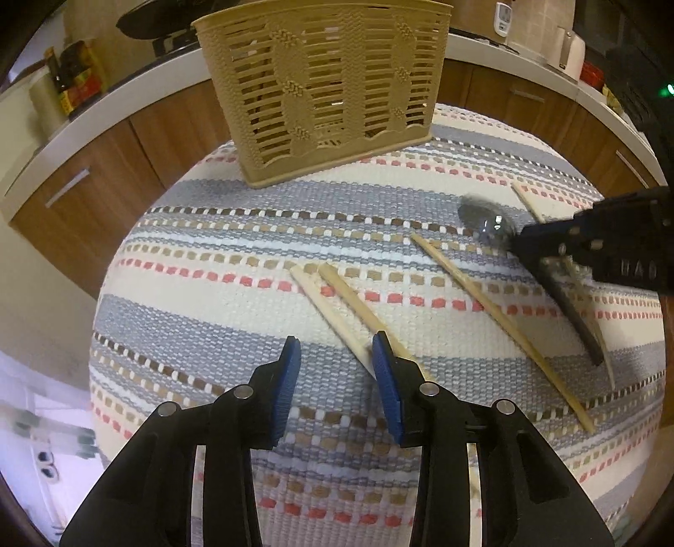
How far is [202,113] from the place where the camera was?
28.2 centimetres

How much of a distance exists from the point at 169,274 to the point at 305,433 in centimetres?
14.1

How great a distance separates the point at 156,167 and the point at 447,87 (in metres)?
0.535

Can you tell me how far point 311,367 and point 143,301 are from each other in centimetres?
13.4

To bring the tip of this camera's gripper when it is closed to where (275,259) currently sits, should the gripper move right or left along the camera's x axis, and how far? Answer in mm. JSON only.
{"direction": "left", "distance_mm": 39}

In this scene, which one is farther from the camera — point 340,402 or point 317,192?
point 317,192

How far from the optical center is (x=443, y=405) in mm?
65

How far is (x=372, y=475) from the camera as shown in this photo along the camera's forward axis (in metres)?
0.099

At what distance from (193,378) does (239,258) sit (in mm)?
83

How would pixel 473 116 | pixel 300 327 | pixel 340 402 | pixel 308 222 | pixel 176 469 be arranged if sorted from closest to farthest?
pixel 176 469 < pixel 340 402 < pixel 300 327 < pixel 308 222 < pixel 473 116

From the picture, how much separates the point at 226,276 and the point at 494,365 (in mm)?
172

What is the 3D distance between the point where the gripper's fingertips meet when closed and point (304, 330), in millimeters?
20

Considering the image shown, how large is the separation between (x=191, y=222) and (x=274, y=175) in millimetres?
78

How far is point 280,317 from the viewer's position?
14.3 centimetres

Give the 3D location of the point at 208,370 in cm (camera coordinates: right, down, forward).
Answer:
(-7.3, 5.3, 12.8)

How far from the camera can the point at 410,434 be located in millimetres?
60

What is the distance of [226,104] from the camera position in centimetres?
12.9

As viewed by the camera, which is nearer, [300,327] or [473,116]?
[300,327]

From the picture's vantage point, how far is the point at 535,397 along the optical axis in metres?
0.107

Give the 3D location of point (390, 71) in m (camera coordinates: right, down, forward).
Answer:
(0.039, -0.151, 0.142)

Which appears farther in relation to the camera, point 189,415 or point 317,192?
point 317,192

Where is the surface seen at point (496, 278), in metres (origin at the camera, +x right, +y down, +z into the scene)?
(0.104, 0.000, 0.146)

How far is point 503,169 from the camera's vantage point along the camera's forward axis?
0.200 meters

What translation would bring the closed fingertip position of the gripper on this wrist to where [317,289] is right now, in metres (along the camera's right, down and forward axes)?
(-0.011, -0.028, 0.019)

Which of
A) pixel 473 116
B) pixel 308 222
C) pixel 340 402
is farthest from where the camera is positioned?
pixel 473 116

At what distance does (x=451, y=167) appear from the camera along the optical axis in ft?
0.654

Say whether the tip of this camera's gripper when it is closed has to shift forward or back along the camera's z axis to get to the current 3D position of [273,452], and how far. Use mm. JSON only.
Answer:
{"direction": "back", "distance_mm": 24}
